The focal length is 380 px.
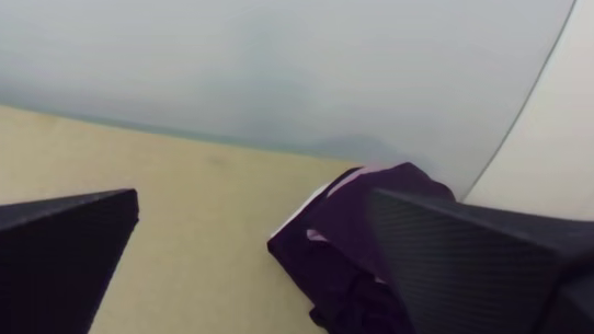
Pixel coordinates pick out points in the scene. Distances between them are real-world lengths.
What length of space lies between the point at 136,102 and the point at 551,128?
79.7cm

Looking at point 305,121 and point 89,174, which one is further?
point 305,121

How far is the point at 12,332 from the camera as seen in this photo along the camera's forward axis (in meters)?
0.049

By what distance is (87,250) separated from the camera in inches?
2.96

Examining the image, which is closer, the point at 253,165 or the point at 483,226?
the point at 483,226

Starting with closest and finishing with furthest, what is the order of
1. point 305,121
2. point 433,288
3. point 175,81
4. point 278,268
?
1. point 433,288
2. point 278,268
3. point 175,81
4. point 305,121

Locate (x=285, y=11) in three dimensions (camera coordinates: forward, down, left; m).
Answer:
(0.508, -0.222, 0.014)

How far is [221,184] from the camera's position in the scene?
0.542 m

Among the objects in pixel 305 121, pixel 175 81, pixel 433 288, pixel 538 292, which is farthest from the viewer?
pixel 305 121

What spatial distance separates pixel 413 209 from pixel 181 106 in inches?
22.94

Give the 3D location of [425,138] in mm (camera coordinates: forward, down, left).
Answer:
(722, -50, -258)

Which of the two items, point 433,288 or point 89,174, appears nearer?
point 433,288

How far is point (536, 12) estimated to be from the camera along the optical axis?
53.0 cm

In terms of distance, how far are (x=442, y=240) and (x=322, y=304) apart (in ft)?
1.216

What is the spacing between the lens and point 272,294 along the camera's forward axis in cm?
44.2

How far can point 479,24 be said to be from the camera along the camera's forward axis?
0.544m

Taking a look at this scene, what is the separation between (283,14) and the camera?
20.16 inches

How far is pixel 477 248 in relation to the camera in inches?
2.55

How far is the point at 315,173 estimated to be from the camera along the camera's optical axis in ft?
1.952

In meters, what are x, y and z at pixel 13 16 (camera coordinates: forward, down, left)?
(0.452, -0.230, 0.464)

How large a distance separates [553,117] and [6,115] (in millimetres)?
1032

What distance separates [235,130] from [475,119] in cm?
47.4

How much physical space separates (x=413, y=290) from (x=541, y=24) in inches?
26.88
